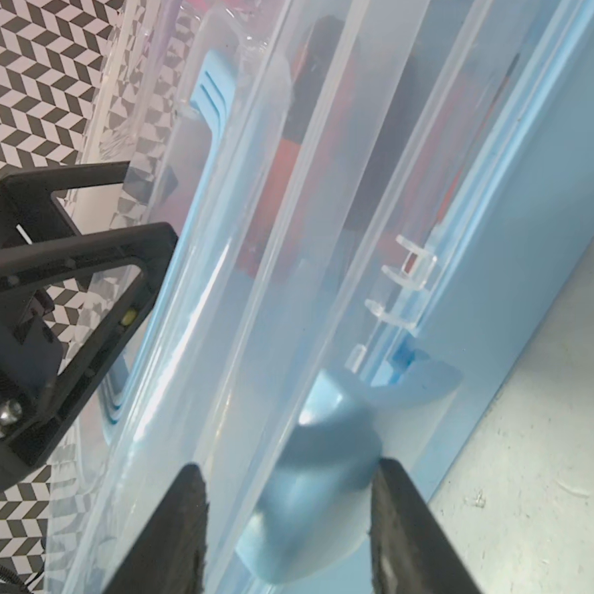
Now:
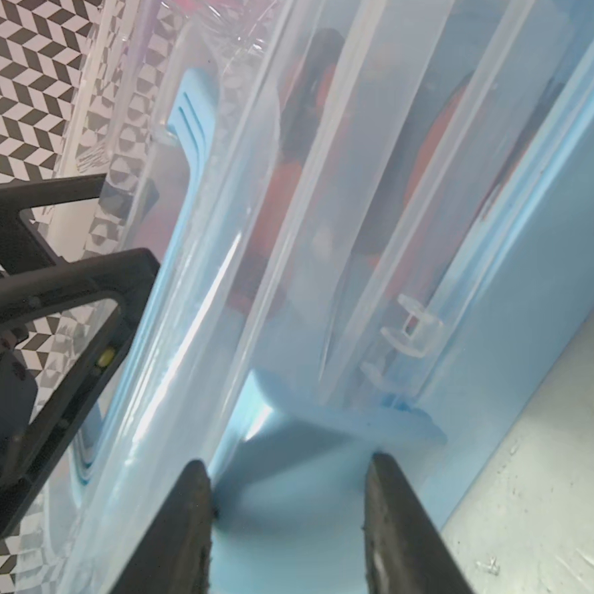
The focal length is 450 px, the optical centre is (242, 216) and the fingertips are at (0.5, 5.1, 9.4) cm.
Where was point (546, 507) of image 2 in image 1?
[527, 442]
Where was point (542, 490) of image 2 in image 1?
[524, 428]
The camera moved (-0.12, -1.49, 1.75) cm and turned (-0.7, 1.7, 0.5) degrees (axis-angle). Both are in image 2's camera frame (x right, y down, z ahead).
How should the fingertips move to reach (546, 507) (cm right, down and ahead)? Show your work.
Same point in image 1: (527, 442)
Lens distortion: small
Without the rotation = (527, 442) rotated by (0.7, -1.7, -0.5) degrees = (509, 429)
Parallax in y = 429 - 507 = -78 px
Pixels from centre = 429 - 216 = 213 px
Depth = (focal length * move down - pixels from centre * move ahead) / parallax = (450 * (-1.49) - 213 * 1.75) / (-78) = (-670.5 - 372.75) / (-78) = -1043.25 / (-78) = 13.4 cm
Right of the camera: about 9.1 cm
Down from the camera: about 8.1 cm
Offset = (right, down, depth) - fingertips = (9.1, 8.1, 13.4) - (0.5, 5.1, 9.4) = (8.6, 3.0, 4.0) cm
Between the fingers? no
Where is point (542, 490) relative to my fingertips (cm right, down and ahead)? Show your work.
Same point in image 1: (524, 428)
Lens distortion: small
Without the rotation = (524, 428) rotated by (0.7, -1.7, -0.5) degrees = (506, 415)
Parallax in y = 415 - 490 = -75 px
Pixels from centre = 415 - 216 = 199 px
Depth = (focal length * move down - pixels from centre * move ahead) / parallax = (450 * (-1.49) - 199 * 1.75) / (-75) = (-670.5 - 348.25) / (-75) = -1018.75 / (-75) = 13.6 cm
Right of the camera: about 9.1 cm
Down from the camera: about 7.7 cm
Offset = (right, down, depth) - fingertips = (9.1, 7.7, 13.6) - (0.5, 5.1, 9.4) = (8.6, 2.6, 4.2) cm
Between the fingers? no
